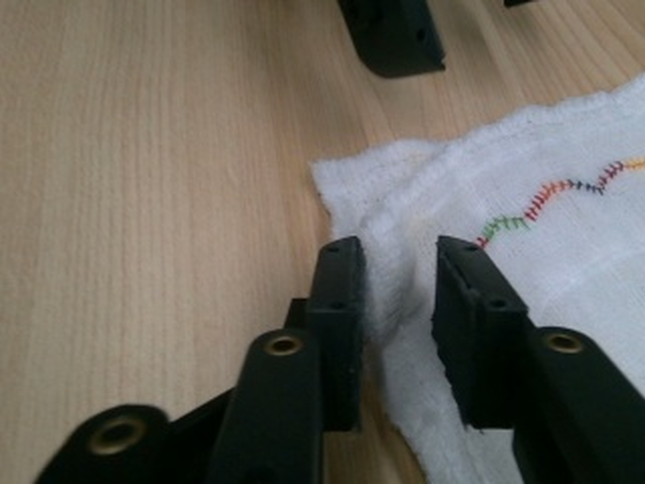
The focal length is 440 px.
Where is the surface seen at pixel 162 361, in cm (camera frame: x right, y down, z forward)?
(-3.7, 2.8, 10.6)

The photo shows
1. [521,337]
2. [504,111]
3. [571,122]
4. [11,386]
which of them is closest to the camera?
[521,337]

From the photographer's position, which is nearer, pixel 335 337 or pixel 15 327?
pixel 335 337

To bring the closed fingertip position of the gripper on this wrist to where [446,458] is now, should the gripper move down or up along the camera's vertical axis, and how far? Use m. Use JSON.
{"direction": "down", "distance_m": 0.034}

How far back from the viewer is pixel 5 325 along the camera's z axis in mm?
107

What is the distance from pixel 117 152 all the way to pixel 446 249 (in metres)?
0.097

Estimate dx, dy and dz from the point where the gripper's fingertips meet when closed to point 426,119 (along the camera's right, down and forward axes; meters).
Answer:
(0.016, -0.047, 0.033)

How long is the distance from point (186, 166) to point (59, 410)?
0.222ft

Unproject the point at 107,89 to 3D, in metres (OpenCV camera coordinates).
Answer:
(-0.064, -0.046, 0.138)

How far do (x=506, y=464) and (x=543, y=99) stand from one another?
0.420 feet

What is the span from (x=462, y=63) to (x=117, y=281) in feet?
0.440

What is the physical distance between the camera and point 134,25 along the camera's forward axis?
0.491 feet

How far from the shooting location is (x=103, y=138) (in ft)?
0.428

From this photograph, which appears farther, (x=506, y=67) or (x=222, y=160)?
(x=506, y=67)

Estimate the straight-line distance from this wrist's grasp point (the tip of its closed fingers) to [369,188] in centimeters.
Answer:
2.1

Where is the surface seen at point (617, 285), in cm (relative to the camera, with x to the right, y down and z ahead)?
(7.1, 1.0, 9.9)

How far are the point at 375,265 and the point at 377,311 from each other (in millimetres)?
10

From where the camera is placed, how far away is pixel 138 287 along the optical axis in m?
0.113

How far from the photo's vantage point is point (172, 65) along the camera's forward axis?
0.472 feet

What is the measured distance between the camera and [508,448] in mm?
80

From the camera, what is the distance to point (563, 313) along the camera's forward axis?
93 mm

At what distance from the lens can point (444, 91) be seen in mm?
150

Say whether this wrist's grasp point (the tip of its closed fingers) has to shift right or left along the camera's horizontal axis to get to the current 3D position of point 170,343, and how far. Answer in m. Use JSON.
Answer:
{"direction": "left", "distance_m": 0.055}

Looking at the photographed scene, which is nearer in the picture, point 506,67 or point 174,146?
point 174,146

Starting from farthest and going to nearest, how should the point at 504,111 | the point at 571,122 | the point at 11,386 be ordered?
the point at 504,111 → the point at 571,122 → the point at 11,386

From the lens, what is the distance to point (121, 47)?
0.476 feet

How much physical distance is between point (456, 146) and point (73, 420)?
0.368 ft
